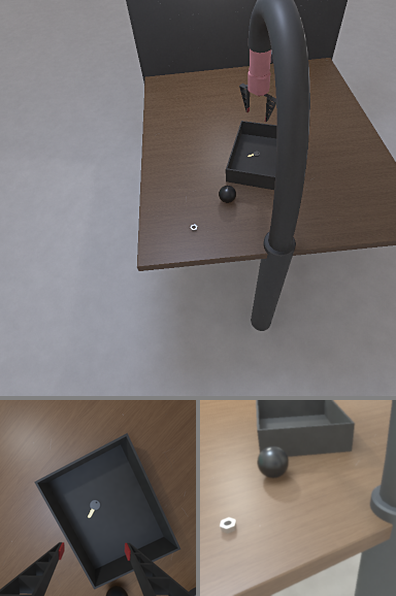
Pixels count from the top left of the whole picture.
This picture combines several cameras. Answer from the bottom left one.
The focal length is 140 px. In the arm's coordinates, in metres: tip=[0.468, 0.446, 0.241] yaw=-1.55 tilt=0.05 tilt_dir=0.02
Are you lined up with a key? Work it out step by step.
Key: pixel (94, 506)
Spot straight below the gripper: (95, 512)
Offset right in the image: about -0.002 m
Offset up in the image: about 0.013 m
Image right, in the arm's axes = (cos(yaw), sin(yaw)) = (cos(-1.55), sin(-1.55)) = (0.021, -1.000)
Image up, in the arm's axes = (-sin(yaw), cos(yaw)) = (1.000, 0.021)
Move = offset right * image right + offset up * image up = -0.002 * (0.021, -1.000) + 0.013 * (1.000, 0.021) = (0.013, 0.002) m
Target = tip + move = (0.468, 0.446) + (0.013, 0.002) = (0.481, 0.448) m
Length of the move = sqrt(0.013^2 + 0.002^2) = 0.013 m
Lined up (within 0.02 m)? 0.013 < 0.02, so yes
